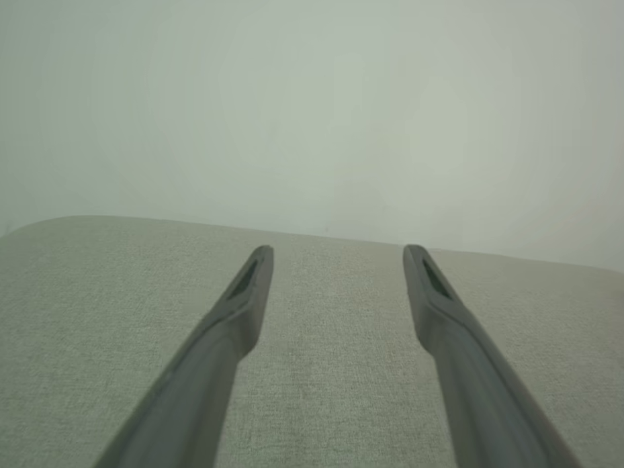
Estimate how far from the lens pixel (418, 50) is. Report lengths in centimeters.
58.8 cm
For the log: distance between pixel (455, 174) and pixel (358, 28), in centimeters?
35.3 cm
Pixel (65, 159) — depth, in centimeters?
64.5 cm
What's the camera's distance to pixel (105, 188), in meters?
0.671 m
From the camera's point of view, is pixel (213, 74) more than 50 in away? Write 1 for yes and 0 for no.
0
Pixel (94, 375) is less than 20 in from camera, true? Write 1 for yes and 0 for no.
1
